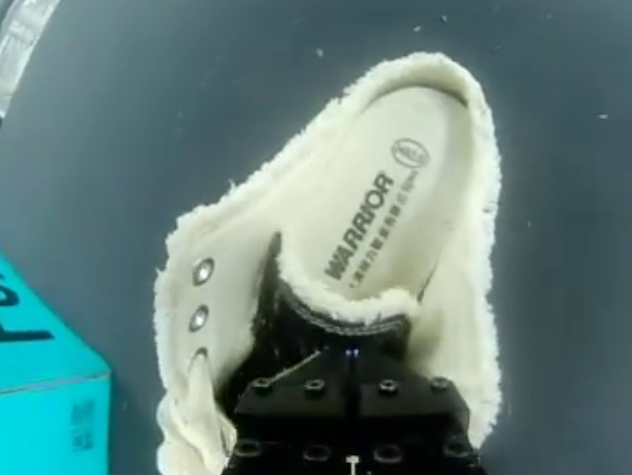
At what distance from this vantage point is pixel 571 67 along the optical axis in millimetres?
158

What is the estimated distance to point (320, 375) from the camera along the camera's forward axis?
9.7cm

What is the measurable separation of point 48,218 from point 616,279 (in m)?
0.43

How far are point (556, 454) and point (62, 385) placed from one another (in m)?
0.30

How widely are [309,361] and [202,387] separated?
0.04 metres

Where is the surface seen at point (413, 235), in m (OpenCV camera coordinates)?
(0.039, -0.001, 0.146)

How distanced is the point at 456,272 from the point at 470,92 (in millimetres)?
75

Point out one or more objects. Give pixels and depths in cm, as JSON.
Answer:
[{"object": "insole", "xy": [383, 205], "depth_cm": 15.0}]

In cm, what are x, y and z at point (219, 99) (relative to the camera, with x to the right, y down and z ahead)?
(-6.5, -9.0, 23.0)

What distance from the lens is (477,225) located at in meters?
0.11

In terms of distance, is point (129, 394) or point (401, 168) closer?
point (401, 168)

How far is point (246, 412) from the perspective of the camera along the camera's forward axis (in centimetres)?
7.8

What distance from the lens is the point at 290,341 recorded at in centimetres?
12.8

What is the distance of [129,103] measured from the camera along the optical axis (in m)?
0.26

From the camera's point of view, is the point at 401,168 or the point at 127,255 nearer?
the point at 401,168

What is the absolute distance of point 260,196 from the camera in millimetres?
119

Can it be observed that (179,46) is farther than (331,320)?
Yes

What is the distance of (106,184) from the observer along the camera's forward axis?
0.26 m
